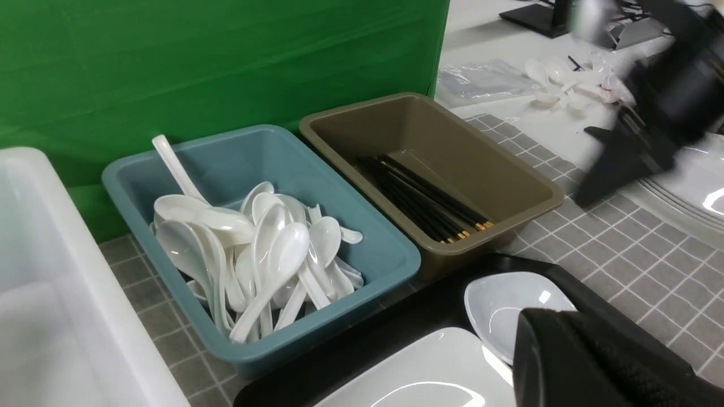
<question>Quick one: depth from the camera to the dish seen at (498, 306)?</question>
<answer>Approx. 22.5 inches</answer>
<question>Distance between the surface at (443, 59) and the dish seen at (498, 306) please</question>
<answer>Approx. 28.1 inches</answer>
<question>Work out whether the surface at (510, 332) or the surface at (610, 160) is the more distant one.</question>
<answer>The surface at (510, 332)</answer>
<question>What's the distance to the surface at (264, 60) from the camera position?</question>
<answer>Approx. 24.1 inches</answer>
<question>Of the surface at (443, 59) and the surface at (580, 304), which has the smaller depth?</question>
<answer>The surface at (580, 304)</answer>
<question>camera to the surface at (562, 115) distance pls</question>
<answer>Approx. 39.0 inches</answer>
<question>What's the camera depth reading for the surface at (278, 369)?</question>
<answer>Approx. 19.1 inches</answer>
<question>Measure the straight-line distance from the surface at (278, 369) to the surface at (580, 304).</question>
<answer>Approx. 13.6 inches</answer>
